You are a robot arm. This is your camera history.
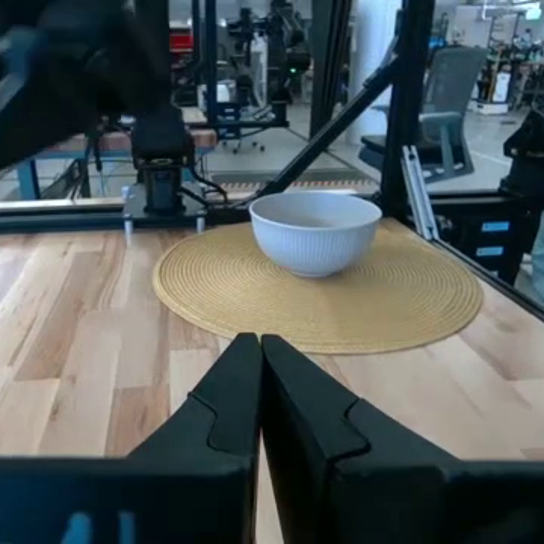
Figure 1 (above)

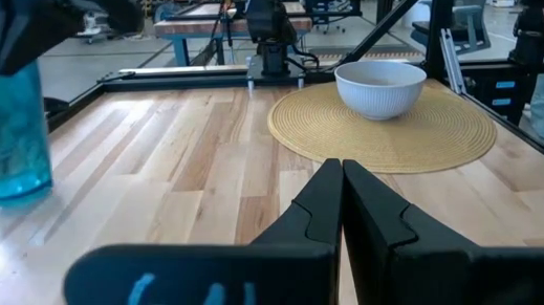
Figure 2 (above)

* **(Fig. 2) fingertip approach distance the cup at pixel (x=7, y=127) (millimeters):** 218
